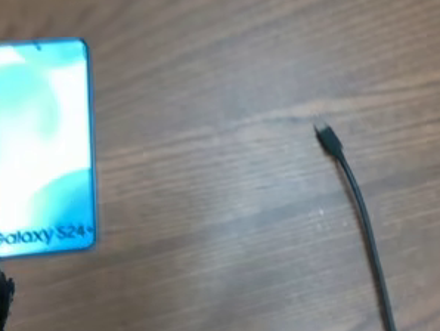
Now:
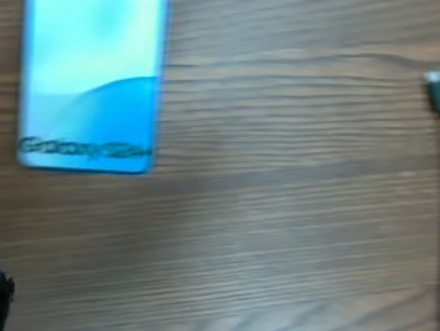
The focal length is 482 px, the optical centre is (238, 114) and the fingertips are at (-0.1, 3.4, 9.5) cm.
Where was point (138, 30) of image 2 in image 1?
[69, 135]
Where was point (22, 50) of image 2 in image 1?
out of view
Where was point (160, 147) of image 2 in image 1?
[103, 225]
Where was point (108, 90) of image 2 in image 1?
[53, 186]
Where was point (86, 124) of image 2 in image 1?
[39, 215]
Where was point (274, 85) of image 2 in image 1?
[189, 159]
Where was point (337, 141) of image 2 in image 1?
[252, 195]
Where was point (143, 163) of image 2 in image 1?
[90, 239]
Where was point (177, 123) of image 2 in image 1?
[115, 203]
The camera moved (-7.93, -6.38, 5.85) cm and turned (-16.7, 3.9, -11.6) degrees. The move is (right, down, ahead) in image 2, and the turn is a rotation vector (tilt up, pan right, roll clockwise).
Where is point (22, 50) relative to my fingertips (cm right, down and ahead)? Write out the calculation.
Same point in image 1: out of view, so can't triangulate
Depth ≈ 27.1 cm
Right of the camera = (x - centre x) * depth / focal length = (22 - 238) * 27.1 / 482 = -12.1 cm
Down from the camera = (y - centre y) * depth / focal length = (50 - 114) * 27.1 / 482 = -3.6 cm
From the fingertips = (right, down, depth) - fingertips = (-12.1, -3.6, 27.1) - (-0.1, 3.4, 9.5) = (-12.0, -7.0, 17.6) cm
Is that point where the fingertips would close? no
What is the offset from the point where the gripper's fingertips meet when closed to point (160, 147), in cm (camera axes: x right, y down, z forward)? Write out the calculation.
Same point in image 1: (103, 225)
Lens distortion: small
Corrected for the turn = (103, 225) rotated by (16.7, -3.9, 11.6) degrees = (64, 51)
Parallax in x = 64 - 160 = -96 px
Pixels from centre = 64 - 238 = -174 px
Depth = (focal length * move right - pixels from centre * move ahead) / parallax = (482 * (-7.93) - (-174) * 5.85) / (-96) = (-3822.26 - (-1017.9)) / (-96) = -2804.36 / (-96) = 29.2 cm
Right of the camera = (x - centre x) * depth / focal length = (160 - 238) * 29.2 / 482 = -4.7 cm
Down from the camera = (y - centre y) * depth / focal length = (147 - 114) * 29.2 / 482 = 2.0 cm
From the fingertips = (right, down, depth) - fingertips = (-4.7, 2.0, 29.2) - (-0.1, 3.4, 9.5) = (-4.6, -1.4, 19.7) cm
Is that point where the fingertips would close? no
